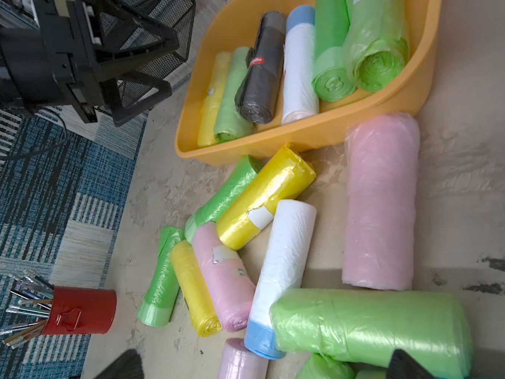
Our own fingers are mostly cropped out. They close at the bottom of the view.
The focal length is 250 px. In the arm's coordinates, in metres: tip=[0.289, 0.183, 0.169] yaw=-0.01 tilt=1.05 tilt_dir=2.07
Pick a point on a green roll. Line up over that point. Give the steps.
Green roll: pixel (352, 325)
Where the gripper would land: (372, 355)
Error right in the picture ≈ -0.010 m
Error up in the picture ≈ 0.018 m
Picture right, in the arm's axes = (cos(yaw), sin(yaw)) = (cos(-0.01), sin(-0.01)) = (1.000, -0.010)
Picture up, in the arm's axes = (-sin(yaw), cos(yaw)) = (0.010, 1.000)
Move = error right * picture right + error up * picture up = -0.010 * (1.000, -0.010) + 0.018 * (0.010, 1.000) = (-0.010, 0.018) m
Target = tip + move = (0.289, 0.183) + (-0.010, 0.018) = (0.279, 0.201) m
Distance to move = sqrt((-0.010)^2 + 0.018^2) = 0.021 m
Lined up before the move (within 0.02 m)? 0.021 >= 0.02, so no
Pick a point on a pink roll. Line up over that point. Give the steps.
Pink roll: pixel (384, 139)
Where the gripper would land: (372, 355)
Error right in the picture ≈ 0.036 m
Error up in the picture ≈ 0.149 m
Picture right, in the arm's axes = (cos(yaw), sin(yaw)) = (cos(-0.01), sin(-0.01)) = (1.000, -0.010)
Picture up, in the arm's axes = (-sin(yaw), cos(yaw)) = (0.010, 1.000)
Move = error right * picture right + error up * picture up = 0.036 * (1.000, -0.010) + 0.149 * (0.010, 1.000) = (0.037, 0.149) m
Target = tip + move = (0.289, 0.183) + (0.037, 0.149) = (0.326, 0.332) m
Distance to move = sqrt(0.037^2 + 0.149^2) = 0.154 m
Lined up before the move (within 0.02 m)? 0.154 >= 0.02, so no
